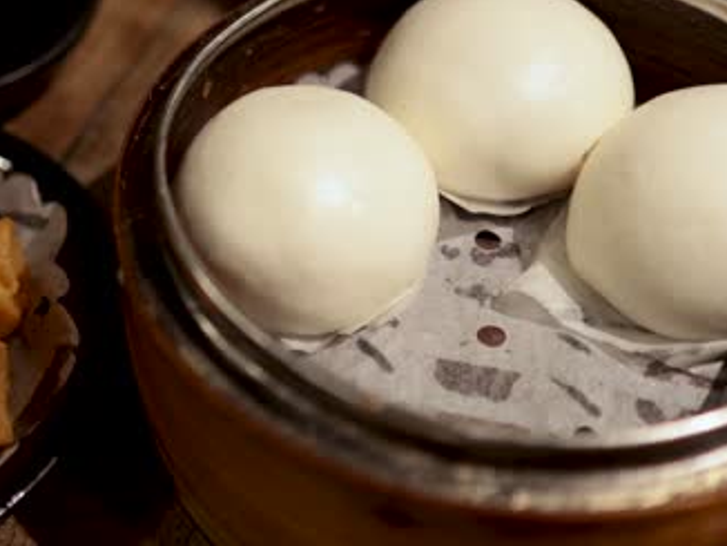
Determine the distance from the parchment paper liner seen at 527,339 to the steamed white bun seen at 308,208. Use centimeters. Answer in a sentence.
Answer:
In the real scene, the parchment paper liner seen at 527,339 and the steamed white bun seen at 308,208 are separated by 6.0 centimeters, point to point.
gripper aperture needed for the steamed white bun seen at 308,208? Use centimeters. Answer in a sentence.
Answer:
Side to side, the width of the steamed white bun seen at 308,208 is about 5.9 centimeters.
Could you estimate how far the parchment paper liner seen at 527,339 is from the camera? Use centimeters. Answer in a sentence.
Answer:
The parchment paper liner seen at 527,339 appears at a camera distance of 40.6 centimeters.
